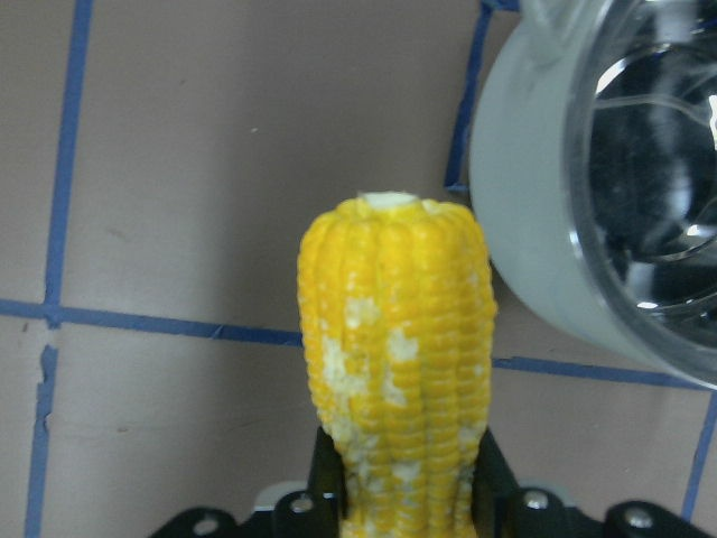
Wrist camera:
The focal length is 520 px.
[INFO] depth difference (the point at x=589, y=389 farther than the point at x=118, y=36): 0.065 m
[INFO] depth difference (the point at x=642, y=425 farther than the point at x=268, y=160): 0.053 m
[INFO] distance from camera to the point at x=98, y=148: 0.329 m
